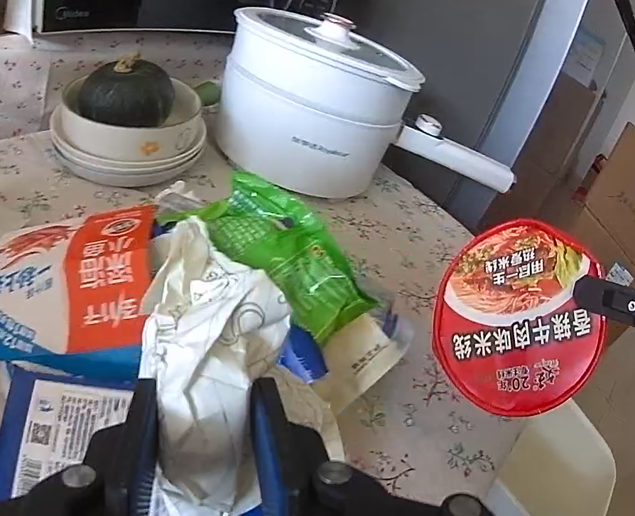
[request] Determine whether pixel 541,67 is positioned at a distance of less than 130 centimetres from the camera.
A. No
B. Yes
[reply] B
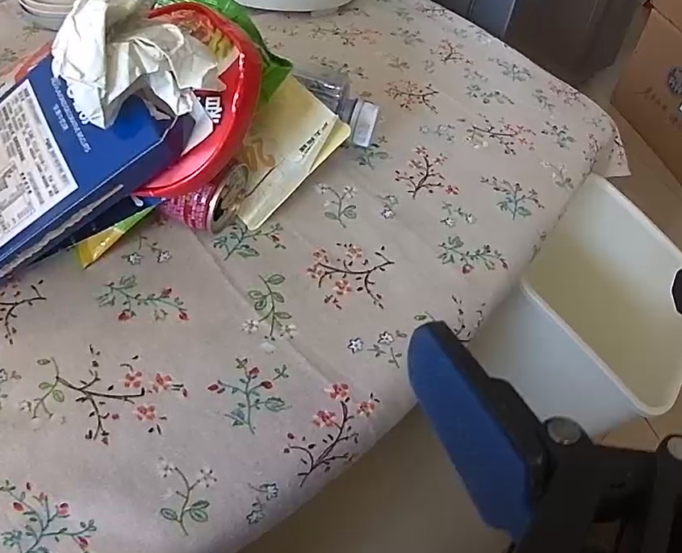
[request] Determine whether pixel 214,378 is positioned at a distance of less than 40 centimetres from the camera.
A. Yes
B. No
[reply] A
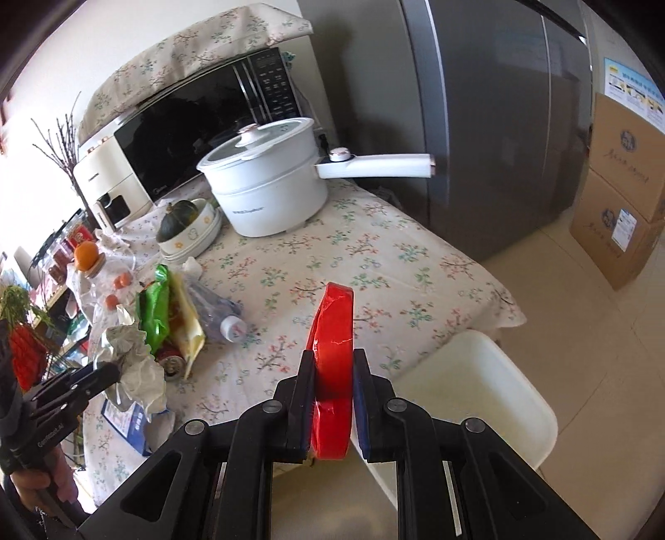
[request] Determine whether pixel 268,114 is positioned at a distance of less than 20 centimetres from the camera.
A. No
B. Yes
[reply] A
